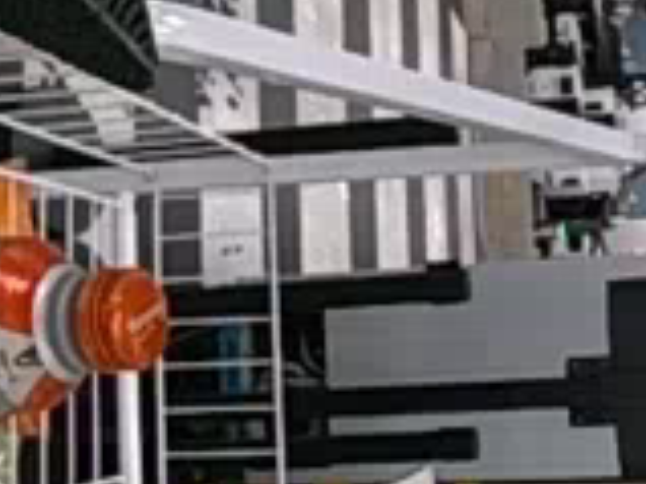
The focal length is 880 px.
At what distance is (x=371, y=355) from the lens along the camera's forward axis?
7.212 feet

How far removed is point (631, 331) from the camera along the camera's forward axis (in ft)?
4.485

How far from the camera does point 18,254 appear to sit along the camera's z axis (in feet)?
1.127

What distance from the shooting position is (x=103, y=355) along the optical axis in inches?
12.96

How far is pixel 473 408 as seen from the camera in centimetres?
137.4

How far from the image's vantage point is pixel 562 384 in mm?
1334

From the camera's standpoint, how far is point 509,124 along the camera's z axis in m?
0.410
